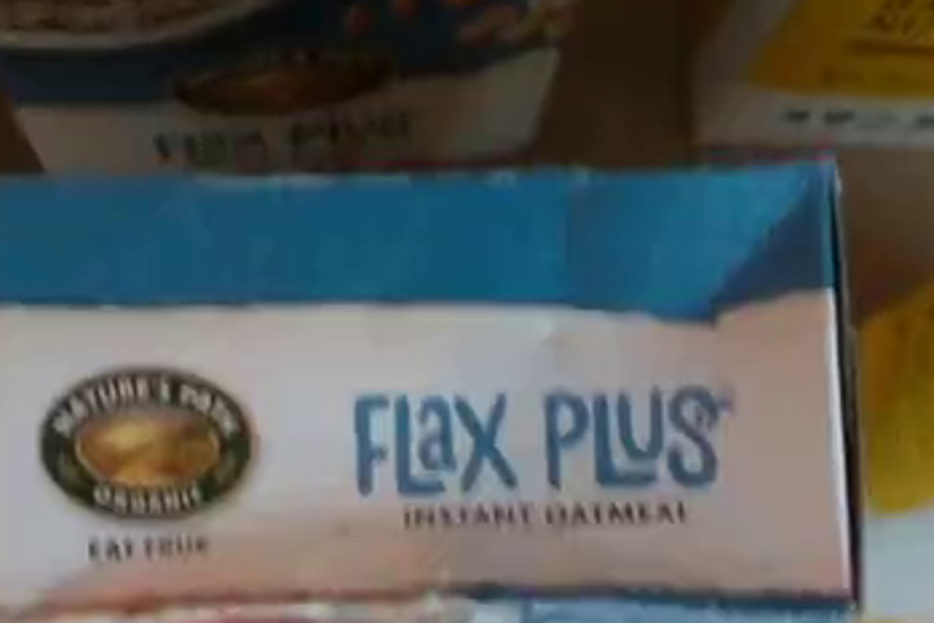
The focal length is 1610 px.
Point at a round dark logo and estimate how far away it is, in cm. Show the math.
Location: (137, 442)
Endpoints: (41, 445), (252, 445)
Size in pixels = 252 − 41 = 211 px
Actual size ≈ 2.9 cm
Distance from the camera = focal length × actual size / size in pixels = 1610 × 2.9 / 211 = 22.1 cm
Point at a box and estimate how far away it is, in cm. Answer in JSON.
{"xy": [458, 442], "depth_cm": 22.4}
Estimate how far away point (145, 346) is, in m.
0.224
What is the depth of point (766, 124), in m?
0.413
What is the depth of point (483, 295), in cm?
22.6
